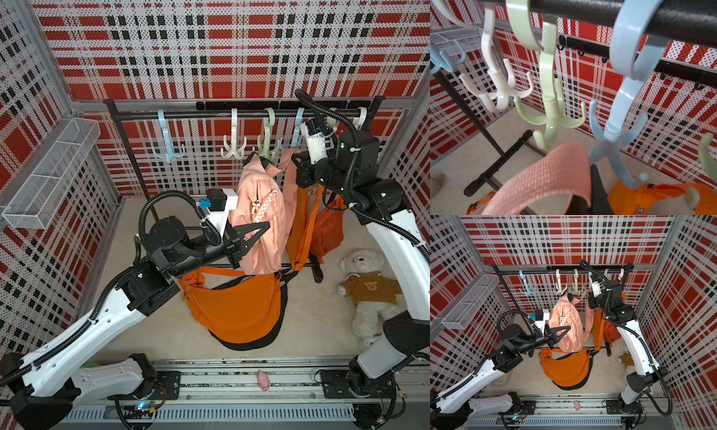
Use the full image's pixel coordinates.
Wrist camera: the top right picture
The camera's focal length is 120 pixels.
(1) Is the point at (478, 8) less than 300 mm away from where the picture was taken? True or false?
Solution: False
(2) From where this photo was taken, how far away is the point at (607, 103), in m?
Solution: ~0.527 m
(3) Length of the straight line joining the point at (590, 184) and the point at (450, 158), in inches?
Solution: ~31.4 in
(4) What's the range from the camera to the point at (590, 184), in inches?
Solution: ~3.0 in
